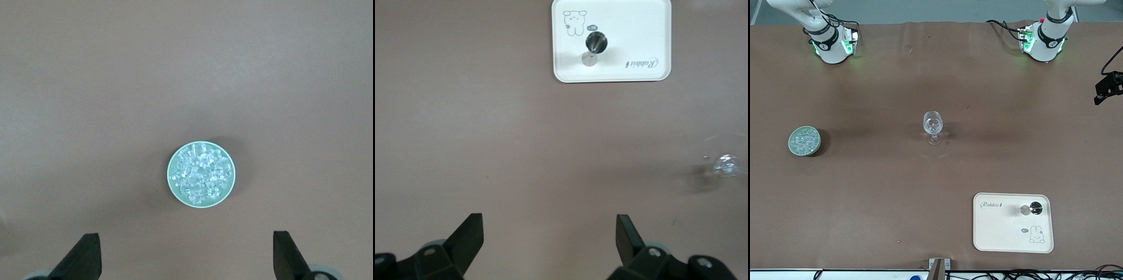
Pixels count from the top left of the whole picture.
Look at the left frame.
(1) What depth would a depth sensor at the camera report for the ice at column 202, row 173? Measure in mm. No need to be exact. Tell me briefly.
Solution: Around 590 millimetres.
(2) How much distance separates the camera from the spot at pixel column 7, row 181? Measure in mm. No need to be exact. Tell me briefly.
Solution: 663 millimetres from the camera.
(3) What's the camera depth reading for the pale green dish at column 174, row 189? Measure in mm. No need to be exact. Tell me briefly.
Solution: Somewhere near 588 millimetres.
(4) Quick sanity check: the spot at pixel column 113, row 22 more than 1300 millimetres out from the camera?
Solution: No.
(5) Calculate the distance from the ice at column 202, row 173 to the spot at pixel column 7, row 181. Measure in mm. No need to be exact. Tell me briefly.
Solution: I'd say 427 millimetres.
